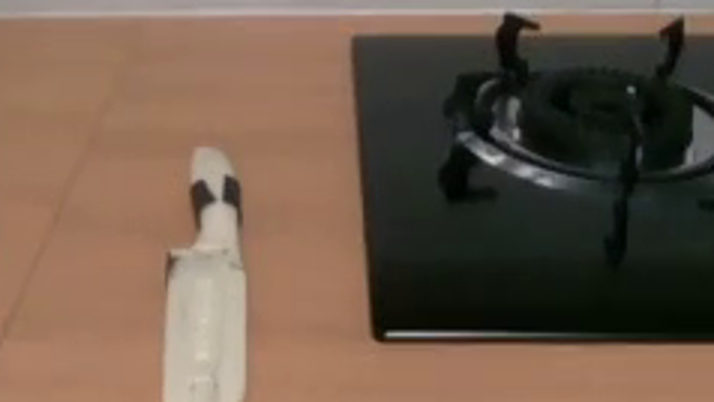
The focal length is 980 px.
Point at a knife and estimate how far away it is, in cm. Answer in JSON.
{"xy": [202, 316], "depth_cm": 51.4}
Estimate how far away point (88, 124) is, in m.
0.712
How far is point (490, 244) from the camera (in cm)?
58.5
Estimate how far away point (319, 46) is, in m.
0.832
